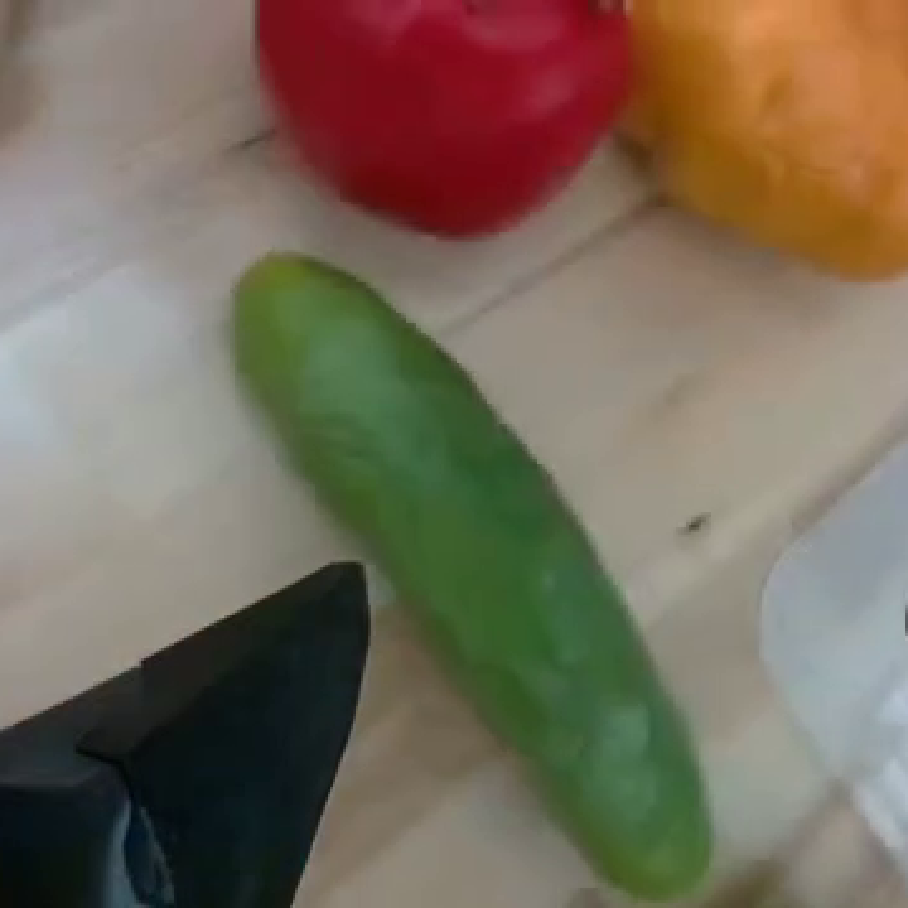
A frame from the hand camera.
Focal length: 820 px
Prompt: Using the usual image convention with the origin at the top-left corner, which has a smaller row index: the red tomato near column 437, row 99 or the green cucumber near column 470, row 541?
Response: the red tomato

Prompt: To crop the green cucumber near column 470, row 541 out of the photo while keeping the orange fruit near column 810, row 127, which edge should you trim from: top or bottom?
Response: bottom

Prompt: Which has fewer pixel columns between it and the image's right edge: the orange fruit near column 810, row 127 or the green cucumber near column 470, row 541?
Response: the orange fruit

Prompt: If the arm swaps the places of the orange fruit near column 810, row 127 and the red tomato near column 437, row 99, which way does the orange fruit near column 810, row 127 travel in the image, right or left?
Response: left

